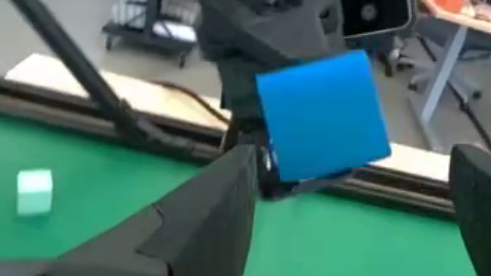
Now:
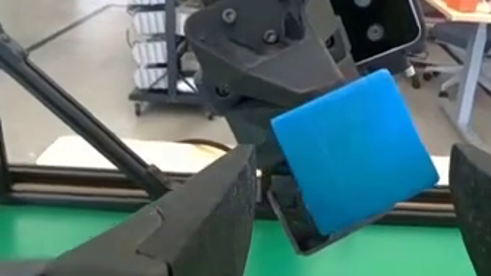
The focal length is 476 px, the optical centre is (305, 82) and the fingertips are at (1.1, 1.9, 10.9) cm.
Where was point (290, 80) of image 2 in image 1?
[282, 43]
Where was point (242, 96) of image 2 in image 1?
[234, 49]
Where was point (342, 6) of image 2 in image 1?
out of view
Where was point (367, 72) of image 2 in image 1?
[351, 49]
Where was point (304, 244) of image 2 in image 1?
[268, 191]
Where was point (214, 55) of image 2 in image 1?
[215, 6]
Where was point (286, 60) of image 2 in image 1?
[281, 24]
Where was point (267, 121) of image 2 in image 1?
[253, 76]
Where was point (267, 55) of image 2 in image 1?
[265, 15]
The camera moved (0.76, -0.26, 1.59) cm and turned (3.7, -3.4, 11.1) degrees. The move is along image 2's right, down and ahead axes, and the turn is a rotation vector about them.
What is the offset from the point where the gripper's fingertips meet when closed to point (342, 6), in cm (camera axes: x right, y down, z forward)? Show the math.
In image 1: out of view, so can't triangulate
Depth ≈ 23.4 cm
Right of the camera = (x - centre x) · depth / focal length = (342 - 305) · 23.4 / 476 = 1.8 cm
Down from the camera = (y - centre y) · depth / focal length = (6 - 82) · 23.4 / 476 = -3.7 cm
Offset = (right, down, depth) - fingertips = (1.8, -3.7, 23.4) - (1.1, 1.9, 10.9) = (0.7, -5.6, 12.5) cm
Would the fingertips close on that exact spot? no
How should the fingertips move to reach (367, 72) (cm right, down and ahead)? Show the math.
In image 1: (351, 49)
Lens distortion: small
Without the rotation = (351, 49) rotated by (-3.7, 3.4, -11.1) degrees = (375, 68)
Parallax in x = 375 - 367 = 8 px, too small to triangulate
Depth ≈ 23.9 cm
Right of the camera = (x - centre x) · depth / focal length = (367 - 305) · 23.9 / 476 = 3.1 cm
Down from the camera = (y - centre y) · depth / focal length = (72 - 82) · 23.9 / 476 = -0.5 cm
Offset = (right, down, depth) - fingertips = (3.1, -0.5, 23.9) - (1.1, 1.9, 10.9) = (2.0, -2.4, 13.0) cm
Would the fingertips close on that exact spot? no
